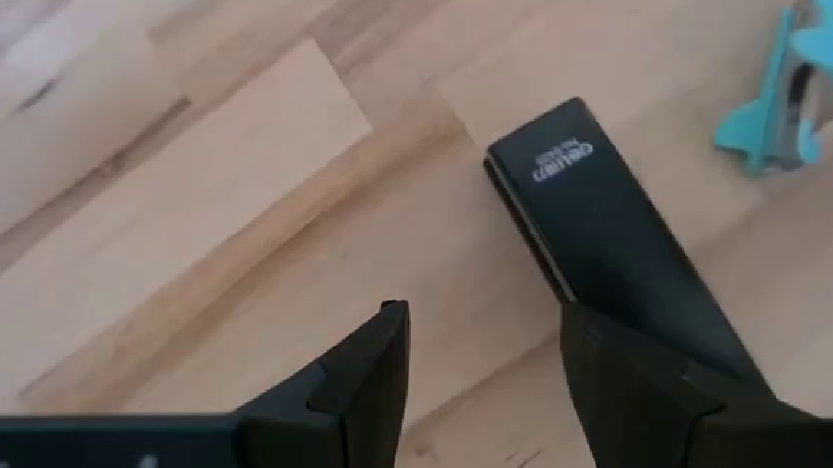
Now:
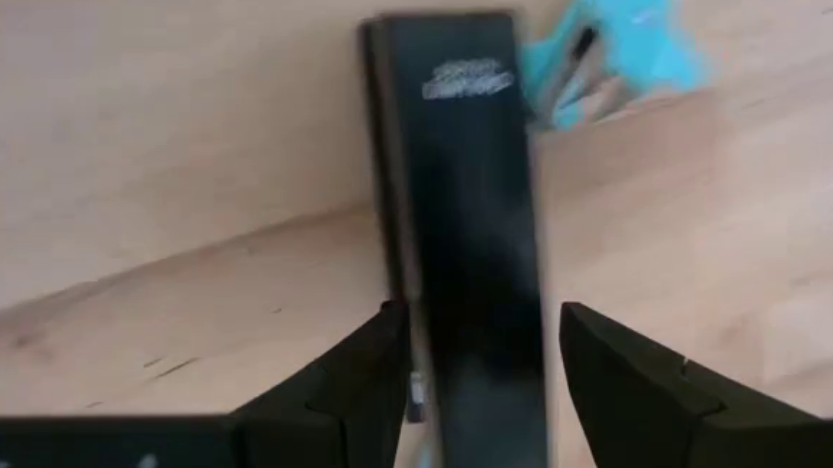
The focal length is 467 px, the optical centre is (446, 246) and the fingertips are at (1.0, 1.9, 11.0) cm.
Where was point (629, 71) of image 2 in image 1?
out of view
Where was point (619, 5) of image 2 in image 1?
[825, 40]
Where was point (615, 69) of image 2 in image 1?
out of view
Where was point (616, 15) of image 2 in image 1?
[820, 51]
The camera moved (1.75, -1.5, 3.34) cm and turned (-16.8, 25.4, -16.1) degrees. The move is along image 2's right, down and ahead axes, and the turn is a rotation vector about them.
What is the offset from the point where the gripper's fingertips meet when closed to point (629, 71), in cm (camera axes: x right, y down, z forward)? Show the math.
Match in image 1: out of view, so can't triangulate
Estimated depth ~ 9.5 cm
Right of the camera = (x - centre x) * depth / focal length = (629 - 446) * 9.5 / 467 = 3.7 cm
Down from the camera = (y - centre y) * depth / focal length = (71 - 246) * 9.5 / 467 = -3.6 cm
Offset = (right, down, depth) - fingertips = (3.7, -3.6, 9.5) - (1.0, 1.9, 11.0) = (2.7, -5.5, -1.5) cm
If I closed now, would that point be between the fingertips? no
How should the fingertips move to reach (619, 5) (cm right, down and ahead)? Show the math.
Match in image 1: (825, 40)
Lens distortion: small, but the parallax is too slight for a reliable depth
Estimated depth ~ 9.4 cm
Right of the camera = (x - centre x) * depth / focal length = (619 - 446) * 9.4 / 467 = 3.5 cm
Down from the camera = (y - centre y) * depth / focal length = (5 - 246) * 9.4 / 467 = -4.9 cm
Offset = (right, down, depth) - fingertips = (3.5, -4.9, 9.4) - (1.0, 1.9, 11.0) = (2.5, -6.8, -1.6) cm
If I closed now, would that point be between the fingertips? no
